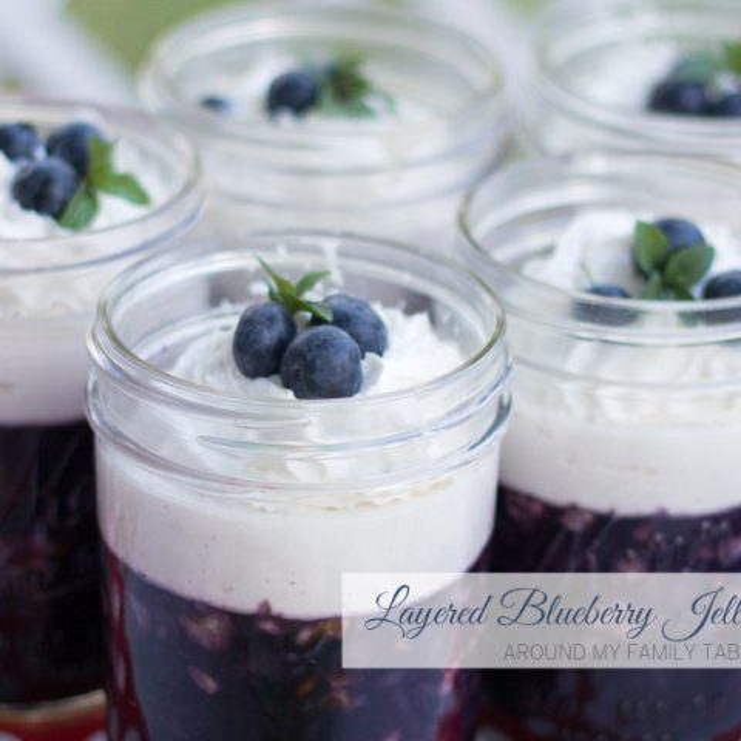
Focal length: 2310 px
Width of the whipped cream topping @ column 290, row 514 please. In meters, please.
0.066 m.

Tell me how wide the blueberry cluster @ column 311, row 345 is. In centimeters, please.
2.6 cm.

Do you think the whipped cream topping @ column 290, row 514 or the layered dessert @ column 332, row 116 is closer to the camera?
The whipped cream topping.

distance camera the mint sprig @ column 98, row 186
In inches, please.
17.5 in.

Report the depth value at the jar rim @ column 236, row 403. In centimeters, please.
37.0 cm.

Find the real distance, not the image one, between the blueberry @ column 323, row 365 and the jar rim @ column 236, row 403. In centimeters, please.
1.7 cm.

